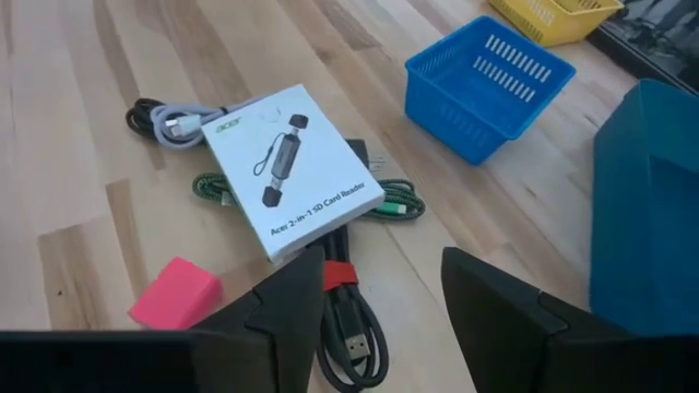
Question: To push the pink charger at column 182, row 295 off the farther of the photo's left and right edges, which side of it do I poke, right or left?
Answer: Left

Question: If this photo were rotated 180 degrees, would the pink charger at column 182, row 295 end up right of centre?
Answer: Yes

